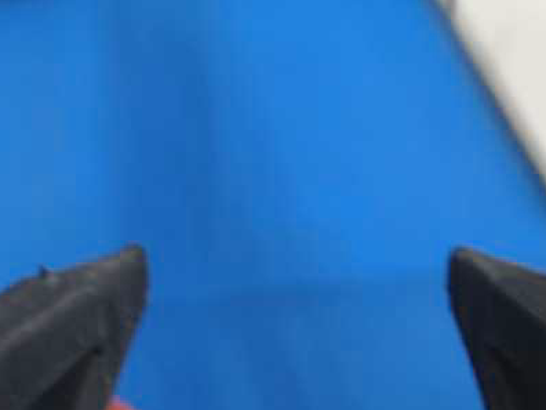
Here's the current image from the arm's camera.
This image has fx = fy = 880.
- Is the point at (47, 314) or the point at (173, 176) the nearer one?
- From the camera's viewpoint, the closer of the point at (47, 314) and the point at (173, 176) is the point at (47, 314).
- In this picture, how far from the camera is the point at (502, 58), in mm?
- The point at (502, 58) lies at roughly 583 mm from the camera.
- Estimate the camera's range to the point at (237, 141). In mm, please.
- Looking through the camera, the point at (237, 141) is about 494 mm away.
